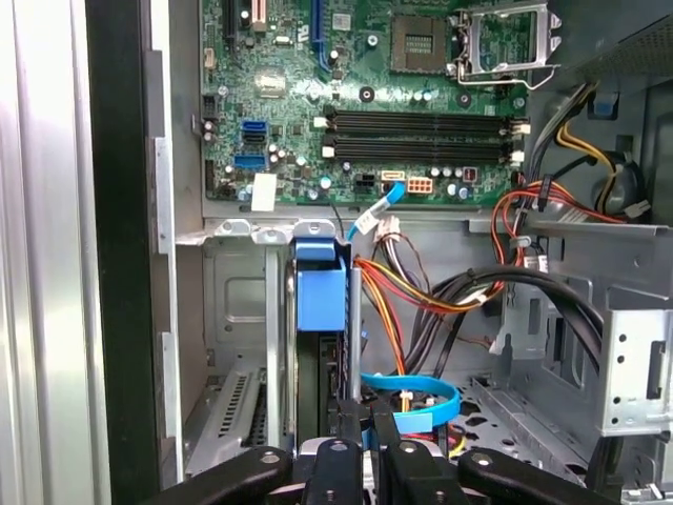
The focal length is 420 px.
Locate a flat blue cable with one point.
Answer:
(444, 392)

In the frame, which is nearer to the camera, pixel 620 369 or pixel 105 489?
pixel 620 369

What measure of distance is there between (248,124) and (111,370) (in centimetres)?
20.0

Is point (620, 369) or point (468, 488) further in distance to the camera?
point (620, 369)

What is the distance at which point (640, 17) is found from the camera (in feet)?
0.737

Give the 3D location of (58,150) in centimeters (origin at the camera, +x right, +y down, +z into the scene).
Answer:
(-21.2, -8.2, 31.3)

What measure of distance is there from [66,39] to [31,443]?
319mm

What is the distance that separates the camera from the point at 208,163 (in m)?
0.301

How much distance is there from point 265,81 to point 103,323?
0.707ft

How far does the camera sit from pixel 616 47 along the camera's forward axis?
246 mm

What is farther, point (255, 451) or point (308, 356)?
point (308, 356)

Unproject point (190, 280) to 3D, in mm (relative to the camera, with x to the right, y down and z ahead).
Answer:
(-102, 16, 291)

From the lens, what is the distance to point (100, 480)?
1.136 feet

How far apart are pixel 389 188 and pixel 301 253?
0.150 meters

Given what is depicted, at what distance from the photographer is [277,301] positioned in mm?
184

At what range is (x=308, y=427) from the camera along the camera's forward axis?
0.191m

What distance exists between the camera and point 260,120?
30.6 centimetres

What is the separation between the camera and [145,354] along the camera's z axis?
161mm
